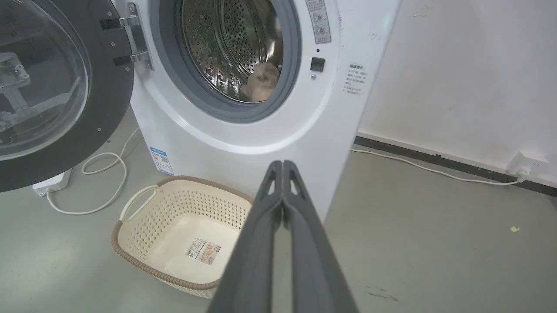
Prompt: Say the depth of the white washing machine at column 261, row 143. Report lengths in inches.
Response: 20.5 in

Prompt: how far away is the point at column 352, row 235 from the camera in this shot
Report lengths in inches.
Response: 25.6 in

Prompt: Need depth of the point at column 495, row 207 from the camera. Report lengths in inches.
Response: 29.5 in

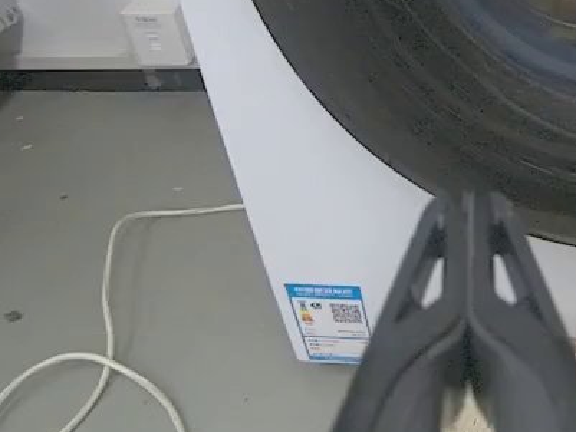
Prompt: Say the depth of the point at column 101, row 175. Report lengths in inches.
Response: 44.1 in

Prompt: how far away is the point at column 410, row 3 from the camera in this shot
Report lengths in inches.
Response: 16.5 in

Prompt: Need depth of the point at column 174, row 325 from the camera. Report lengths in inches.
Response: 33.3 in

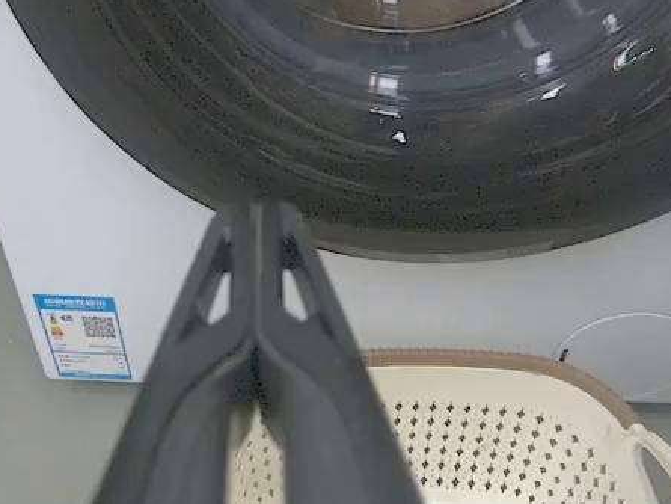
Prompt: Say the depth of the point at column 65, row 162. Report lengths in inches.
Response: 19.7 in

Prompt: how far away is the point at column 36, row 58 from the camera in this shot
Report lengths in inches.
Response: 17.4 in

Prompt: Need depth of the point at column 478, row 204 from the camera. Report lengths in inches.
Response: 18.3 in

